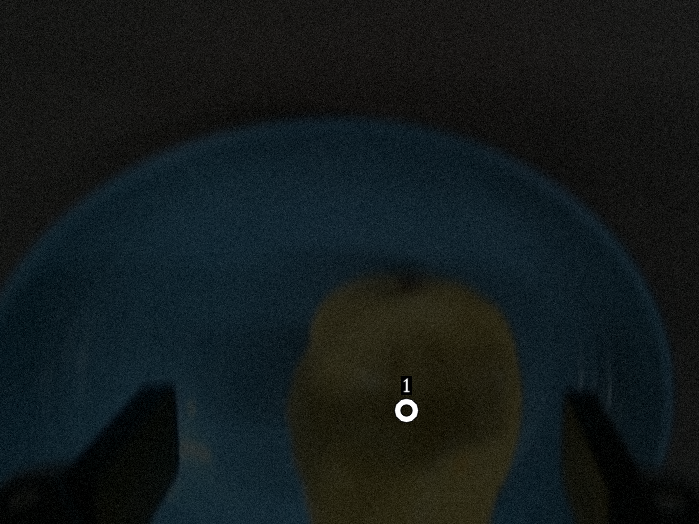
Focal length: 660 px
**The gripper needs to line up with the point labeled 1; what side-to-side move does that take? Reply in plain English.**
Maybe 0.8 centimeters right.

